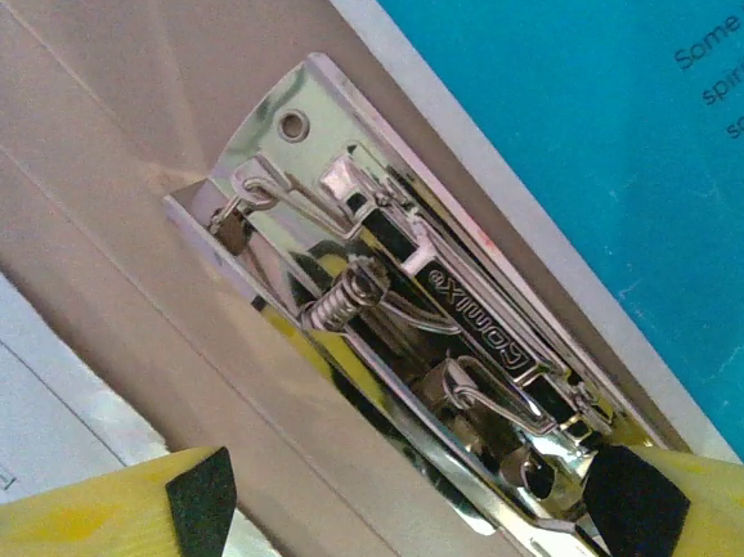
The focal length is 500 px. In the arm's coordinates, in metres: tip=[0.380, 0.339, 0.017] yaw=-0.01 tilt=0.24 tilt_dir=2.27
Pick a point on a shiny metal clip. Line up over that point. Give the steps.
Shiny metal clip: pixel (412, 323)
Where the gripper would land: (425, 468)
Gap right in the picture ≈ -0.001 m
Gap up in the picture ≈ 0.029 m
Picture right, in the arm's axes = (cos(yaw), sin(yaw)) = (cos(-0.01), sin(-0.01)) = (1.000, -0.010)
Picture up, in the arm's axes = (-sin(yaw), cos(yaw)) = (0.010, 1.000)
Move = gap right × picture right + gap up × picture up = -0.001 × (1.000, -0.010) + 0.029 × (0.010, 1.000) = (-0.001, 0.029) m
Goal = tip + move = (0.380, 0.339) + (-0.001, 0.029) = (0.379, 0.368) m
Length of the move = √((-0.001)² + 0.029²) = 0.029 m
Lined up to begin with (within 0.02 m)? 0.029 ≥ 0.02, so no
